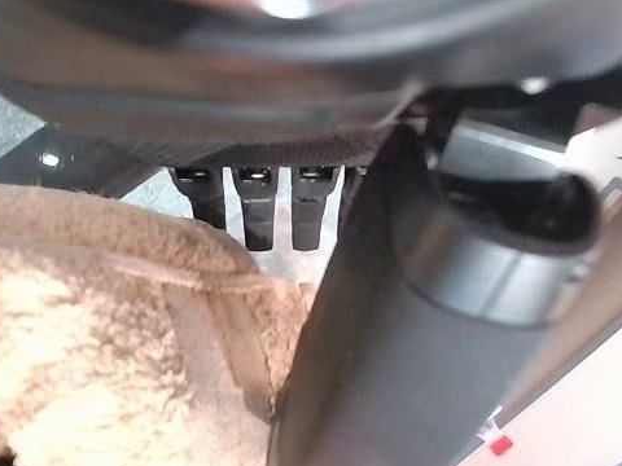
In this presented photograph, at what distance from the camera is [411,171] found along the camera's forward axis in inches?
2.15

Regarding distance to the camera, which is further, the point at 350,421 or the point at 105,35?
the point at 350,421

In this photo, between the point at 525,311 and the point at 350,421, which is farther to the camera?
the point at 350,421

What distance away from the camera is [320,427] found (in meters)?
0.079

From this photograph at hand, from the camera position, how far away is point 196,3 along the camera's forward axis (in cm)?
4.6

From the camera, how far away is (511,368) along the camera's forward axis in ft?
0.183

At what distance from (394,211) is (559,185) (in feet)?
0.071

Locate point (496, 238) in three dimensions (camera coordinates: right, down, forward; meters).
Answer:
(0.022, 0.001, 0.047)

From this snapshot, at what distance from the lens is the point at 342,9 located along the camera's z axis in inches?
1.85

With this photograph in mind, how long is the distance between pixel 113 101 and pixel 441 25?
4.7 centimetres

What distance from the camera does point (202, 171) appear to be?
0.389 feet

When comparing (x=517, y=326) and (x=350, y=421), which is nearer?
(x=517, y=326)

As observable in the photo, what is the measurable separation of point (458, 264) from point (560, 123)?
0.023 m

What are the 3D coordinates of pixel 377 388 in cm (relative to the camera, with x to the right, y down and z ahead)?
(1.1, 2.7, 6.6)

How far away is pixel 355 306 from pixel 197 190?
0.085 m

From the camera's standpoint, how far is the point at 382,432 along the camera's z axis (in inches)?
2.87

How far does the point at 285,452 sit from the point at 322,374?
0.032m

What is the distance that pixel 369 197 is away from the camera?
0.062m

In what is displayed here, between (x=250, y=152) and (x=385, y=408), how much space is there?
0.061 m

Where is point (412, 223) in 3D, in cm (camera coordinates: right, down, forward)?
(1.3, -0.1, 5.2)

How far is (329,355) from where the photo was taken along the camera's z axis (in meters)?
0.072
